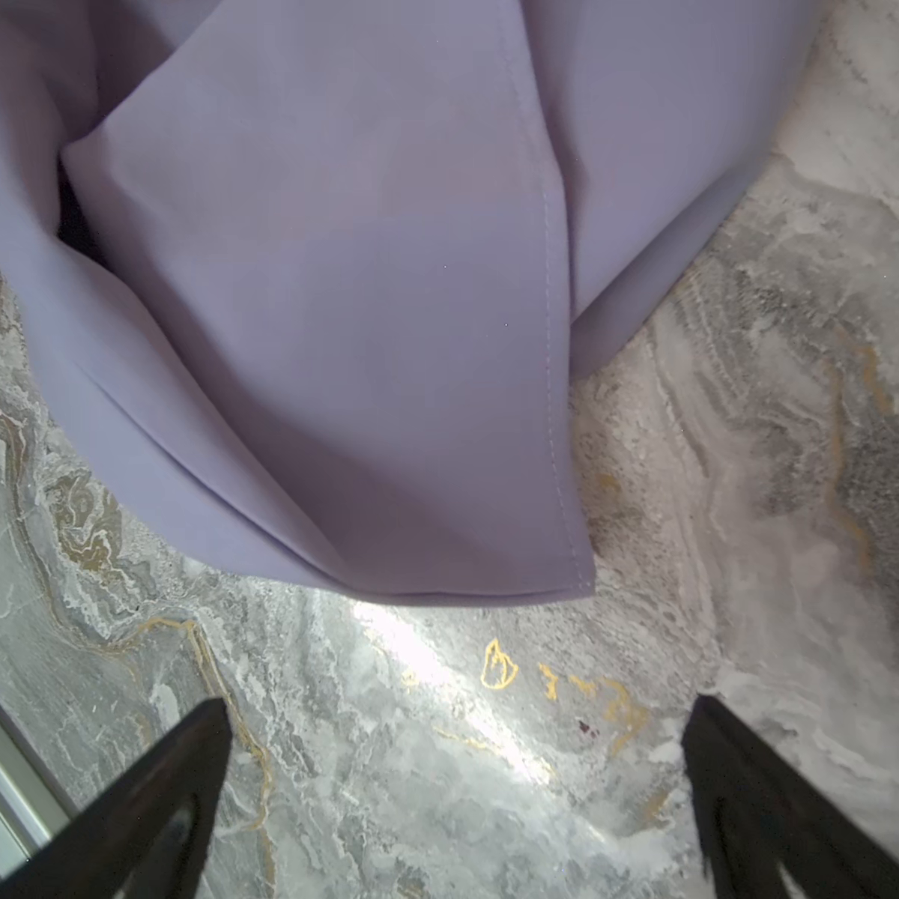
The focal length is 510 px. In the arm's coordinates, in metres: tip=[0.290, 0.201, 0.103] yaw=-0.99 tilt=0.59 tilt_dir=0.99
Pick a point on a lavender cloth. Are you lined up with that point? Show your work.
Lavender cloth: at (401, 201)
Going straight down, the gripper lands at: (518, 608)
Gap right in the picture ~ -0.028 m
Gap up in the picture ~ 0.122 m
Picture right, in the arm's axes = (cos(yaw), sin(yaw)) = (cos(-0.99), sin(-0.99)) = (0.549, -0.836)
Picture up, in the arm's axes = (-sin(yaw), cos(yaw)) = (0.836, 0.549)
Move = gap right * picture right + gap up * picture up = -0.028 * (0.549, -0.836) + 0.122 * (0.836, 0.549) = (0.087, 0.090) m
Target = tip + move = (0.290, 0.201) + (0.087, 0.090) = (0.377, 0.291) m
Length of the move = sqrt(0.087**2 + 0.090**2) = 0.125 m
Lined up (within 0.02 m)? 0.125 >= 0.02, so no
